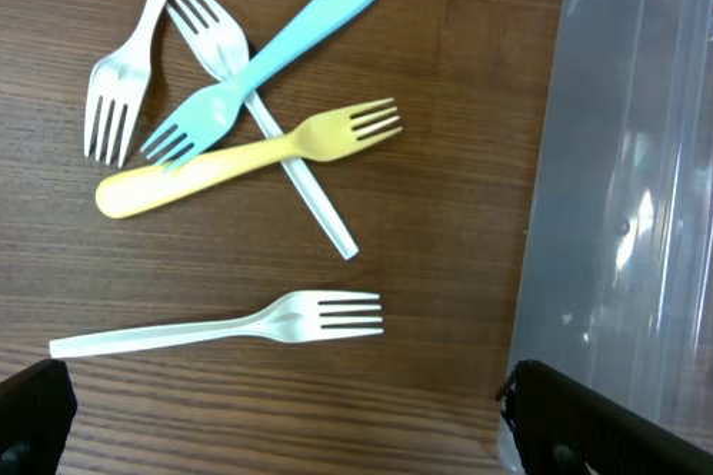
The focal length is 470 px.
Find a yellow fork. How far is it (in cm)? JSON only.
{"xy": [327, 138], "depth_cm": 24.1}
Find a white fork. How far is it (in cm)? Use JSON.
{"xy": [292, 322], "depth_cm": 24.1}
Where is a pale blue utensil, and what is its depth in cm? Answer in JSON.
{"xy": [197, 125], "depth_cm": 23.1}
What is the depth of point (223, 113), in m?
0.231
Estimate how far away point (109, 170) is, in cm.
23.8
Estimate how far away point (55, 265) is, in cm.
23.4
